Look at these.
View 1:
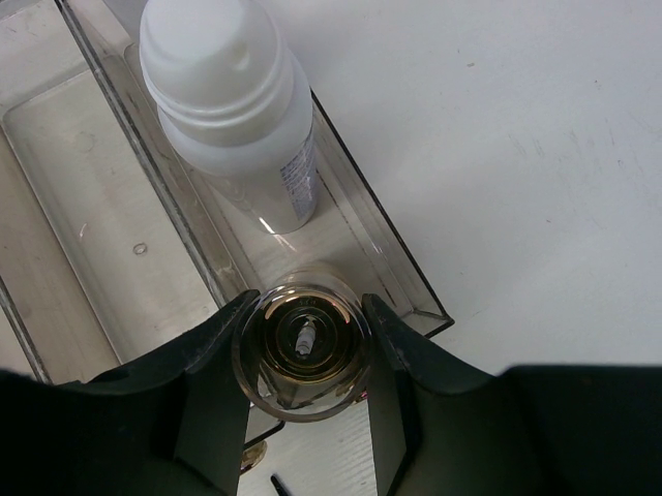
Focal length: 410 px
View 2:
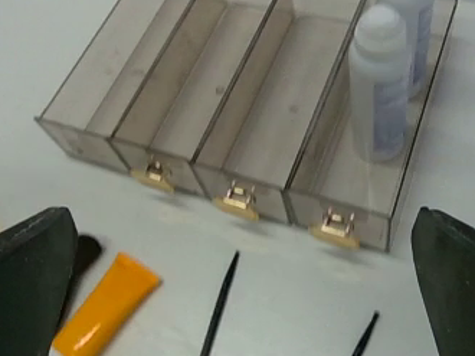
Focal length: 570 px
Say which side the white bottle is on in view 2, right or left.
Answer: right
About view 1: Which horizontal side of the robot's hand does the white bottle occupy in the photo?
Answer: left
